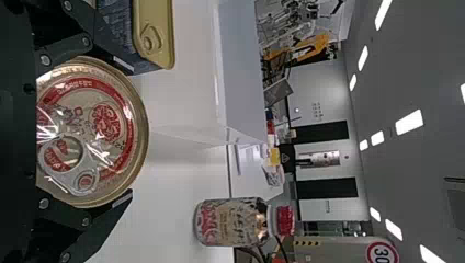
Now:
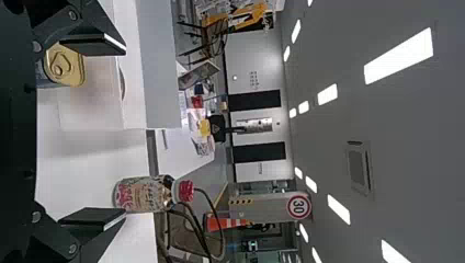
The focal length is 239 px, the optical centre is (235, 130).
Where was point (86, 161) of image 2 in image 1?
[167, 172]
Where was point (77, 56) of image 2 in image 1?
[169, 35]
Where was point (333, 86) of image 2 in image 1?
[417, 112]
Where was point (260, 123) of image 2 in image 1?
[326, 156]
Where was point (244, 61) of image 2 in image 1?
[306, 93]
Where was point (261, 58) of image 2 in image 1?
[324, 89]
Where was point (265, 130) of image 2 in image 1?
[332, 165]
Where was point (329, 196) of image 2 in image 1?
[422, 247]
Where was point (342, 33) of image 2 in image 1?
[424, 53]
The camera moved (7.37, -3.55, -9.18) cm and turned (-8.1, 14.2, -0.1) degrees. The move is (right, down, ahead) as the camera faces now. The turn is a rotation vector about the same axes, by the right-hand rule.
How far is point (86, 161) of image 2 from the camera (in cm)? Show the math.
In image 1: (167, 172)
Lens distortion: small
Without the rotation = (167, 172) rotated by (8.1, -14.2, 0.1) degrees = (98, 140)
Disparity in y = 140 - 161 = -21 px
Pixels from centre = 140 - 130 = 10 px
Depth = (focal length * move down - pixels from centre * move ahead) / disparity = (239 * (-3.55) - 10 * (-9.18)) / (-21) = (-848.45 - (-91.8)) / (-21) = -756.65 / (-21) = 36.0 cm
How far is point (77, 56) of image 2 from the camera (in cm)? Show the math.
In image 1: (169, 35)
Lens distortion: small
Without the rotation = (169, 35) rotated by (8.1, -14.2, 0.1) degrees = (91, -21)
Disparity in y = -21 - 56 = -77 px
Pixels from centre = -21 - 130 = -151 px
Depth = (focal length * move down - pixels from centre * move ahead) / disparity = (239 * (-3.55) - (-151) * (-9.18)) / (-77) = (-848.45 - 1386.18) / (-77) = -2234.63 / (-77) = 29.0 cm
